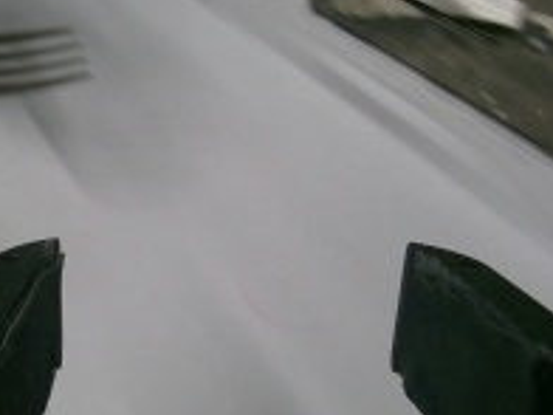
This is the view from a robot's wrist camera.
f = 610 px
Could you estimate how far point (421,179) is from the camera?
About 9.0 inches.
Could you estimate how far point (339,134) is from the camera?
About 9.7 inches.
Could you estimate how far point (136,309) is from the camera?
About 8.0 inches.
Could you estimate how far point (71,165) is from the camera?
About 9.9 inches.
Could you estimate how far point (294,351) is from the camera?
About 7.4 inches.
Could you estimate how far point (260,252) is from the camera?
About 8.4 inches.
